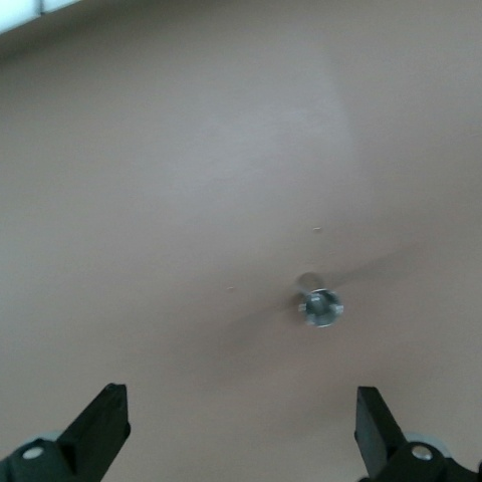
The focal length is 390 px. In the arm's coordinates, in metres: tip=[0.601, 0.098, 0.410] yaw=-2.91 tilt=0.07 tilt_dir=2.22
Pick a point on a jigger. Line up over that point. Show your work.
Jigger: at (320, 304)
Where the gripper would land: (253, 244)
Gap right in the image ≈ 0.085 m
Gap up in the image ≈ -0.067 m
Image right, in the arm's axes = (cos(yaw), sin(yaw)) = (cos(-2.91), sin(-2.91)) = (-0.973, -0.230)
Image up, in the arm's axes = (-sin(yaw), cos(yaw)) = (0.230, -0.973)
Move = gap right × image right + gap up × image up = 0.085 × (-0.973, -0.230) + (-0.067) × (0.230, -0.973) = (-0.098, 0.046) m
Target = tip + move = (0.601, 0.098) + (-0.098, 0.046) = (0.503, 0.144) m
Distance to move = √((-0.098)² + 0.046²) = 0.108 m
Already lined up (within 0.02 m)? 0.108 ≥ 0.02, so no
